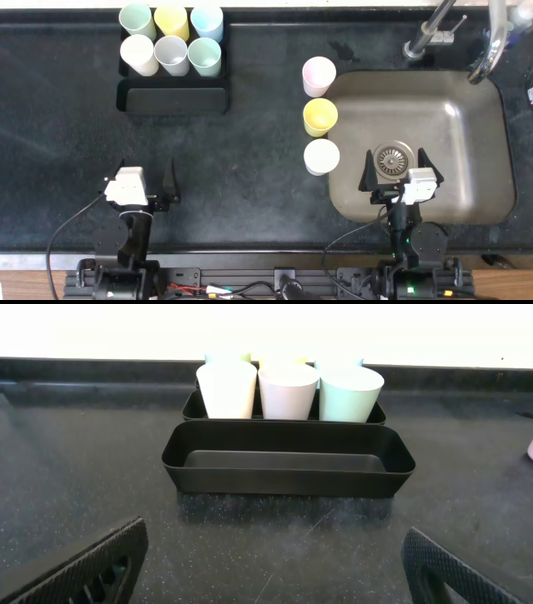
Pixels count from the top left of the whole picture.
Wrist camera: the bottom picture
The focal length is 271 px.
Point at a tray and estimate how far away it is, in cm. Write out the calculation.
Pixel: (286, 477)
Opposite edges: (163, 454), (413, 462)
Size in pixels = √((413 − 163)² + (462 − 454)²) = 250 px
Real size ≈ 26.4 cm
Depth = focal length × real size / size in pixels = 271 × 26.4 / 250 = 28.6 cm
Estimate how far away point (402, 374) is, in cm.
46.5
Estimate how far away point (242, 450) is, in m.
0.353
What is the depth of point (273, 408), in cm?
34.9
